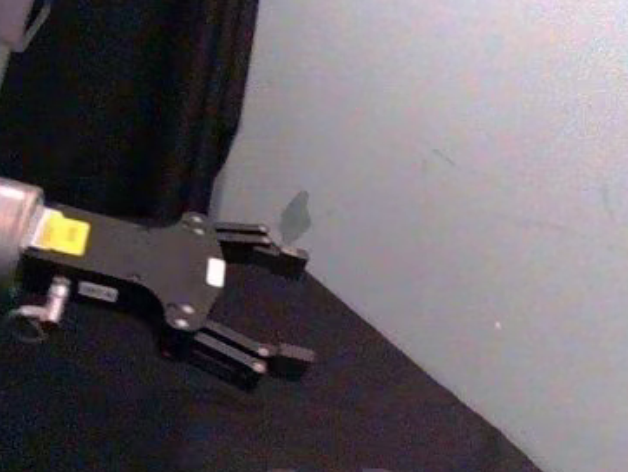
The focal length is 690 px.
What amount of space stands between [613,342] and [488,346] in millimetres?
113

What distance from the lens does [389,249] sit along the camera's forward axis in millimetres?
685

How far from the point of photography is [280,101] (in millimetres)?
882

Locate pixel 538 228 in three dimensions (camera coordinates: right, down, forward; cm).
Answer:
(17.4, -0.6, 53.5)

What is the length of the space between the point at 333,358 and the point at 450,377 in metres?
0.105

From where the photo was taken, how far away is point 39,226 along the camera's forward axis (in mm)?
331

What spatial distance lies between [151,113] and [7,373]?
61.8 cm

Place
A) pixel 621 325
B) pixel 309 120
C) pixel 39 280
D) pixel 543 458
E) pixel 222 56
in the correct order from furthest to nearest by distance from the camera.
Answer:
1. pixel 222 56
2. pixel 309 120
3. pixel 543 458
4. pixel 621 325
5. pixel 39 280

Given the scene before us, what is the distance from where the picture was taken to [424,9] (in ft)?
2.174

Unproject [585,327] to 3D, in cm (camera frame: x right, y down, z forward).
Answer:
(19.6, 6.6, 49.5)

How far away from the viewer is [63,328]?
0.517m

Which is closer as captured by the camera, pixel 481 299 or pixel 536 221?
pixel 536 221

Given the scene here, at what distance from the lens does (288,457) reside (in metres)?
0.436

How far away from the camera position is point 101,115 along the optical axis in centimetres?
96.4

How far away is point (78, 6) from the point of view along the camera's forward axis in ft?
2.956

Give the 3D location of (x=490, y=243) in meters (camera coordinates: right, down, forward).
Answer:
(0.147, 0.007, 0.577)

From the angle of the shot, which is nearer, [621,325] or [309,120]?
[621,325]

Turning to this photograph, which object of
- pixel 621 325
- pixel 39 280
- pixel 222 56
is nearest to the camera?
pixel 39 280

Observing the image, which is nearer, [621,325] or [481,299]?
[621,325]

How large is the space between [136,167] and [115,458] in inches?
26.98

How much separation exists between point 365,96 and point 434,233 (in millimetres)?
186

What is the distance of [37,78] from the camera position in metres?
0.908

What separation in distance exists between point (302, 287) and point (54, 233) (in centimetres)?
43.1
